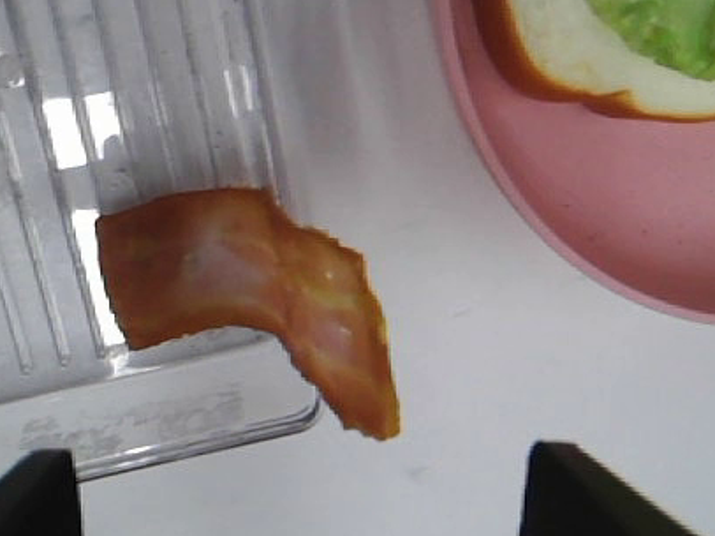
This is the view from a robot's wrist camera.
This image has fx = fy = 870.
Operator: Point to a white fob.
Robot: I can't answer that: there isn't a white fob in the photo.
